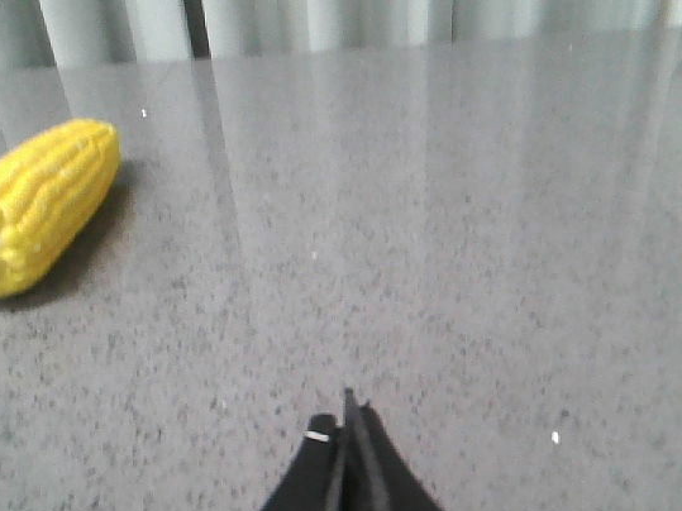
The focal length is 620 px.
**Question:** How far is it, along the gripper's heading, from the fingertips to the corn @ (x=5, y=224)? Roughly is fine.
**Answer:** 16 centimeters forward.

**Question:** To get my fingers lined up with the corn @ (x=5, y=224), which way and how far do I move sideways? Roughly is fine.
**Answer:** Just about 14 centimeters to the left.

